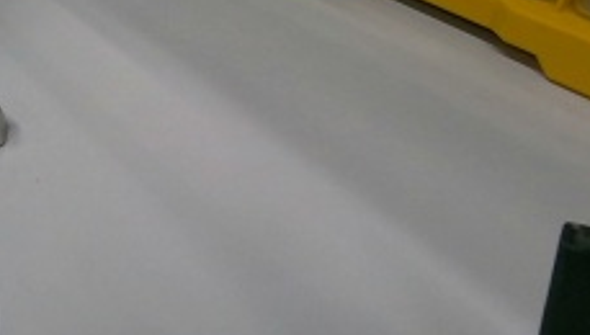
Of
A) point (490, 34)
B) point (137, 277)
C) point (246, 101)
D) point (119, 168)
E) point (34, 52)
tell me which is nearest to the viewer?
point (137, 277)

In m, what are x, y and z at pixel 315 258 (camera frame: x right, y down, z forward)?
(0.006, 0.031, 0.189)

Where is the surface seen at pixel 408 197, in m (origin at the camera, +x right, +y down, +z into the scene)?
(0.040, 0.011, 0.211)

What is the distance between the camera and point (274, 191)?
0.209m

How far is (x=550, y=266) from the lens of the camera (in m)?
0.193

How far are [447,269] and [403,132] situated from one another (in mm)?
66

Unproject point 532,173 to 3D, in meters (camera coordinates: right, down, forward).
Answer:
(0.086, 0.003, 0.223)

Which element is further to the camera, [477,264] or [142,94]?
[142,94]

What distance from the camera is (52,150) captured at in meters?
0.218

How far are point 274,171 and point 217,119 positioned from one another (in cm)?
3.8

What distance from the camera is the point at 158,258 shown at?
18.4cm

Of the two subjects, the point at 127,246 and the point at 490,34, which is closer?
the point at 127,246

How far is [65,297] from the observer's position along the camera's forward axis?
0.560ft

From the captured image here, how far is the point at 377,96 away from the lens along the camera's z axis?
25.2 cm

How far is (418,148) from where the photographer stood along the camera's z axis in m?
0.229

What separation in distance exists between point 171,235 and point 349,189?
0.067 metres

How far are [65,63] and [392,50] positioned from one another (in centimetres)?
15.7

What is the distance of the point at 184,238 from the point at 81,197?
0.045 m

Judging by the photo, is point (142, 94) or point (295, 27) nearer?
point (142, 94)

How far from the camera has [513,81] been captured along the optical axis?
0.264m

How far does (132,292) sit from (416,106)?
14.2 cm

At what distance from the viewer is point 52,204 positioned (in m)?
0.197

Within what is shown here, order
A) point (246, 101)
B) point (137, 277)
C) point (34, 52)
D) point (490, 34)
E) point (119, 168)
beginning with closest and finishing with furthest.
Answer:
1. point (137, 277)
2. point (119, 168)
3. point (246, 101)
4. point (34, 52)
5. point (490, 34)
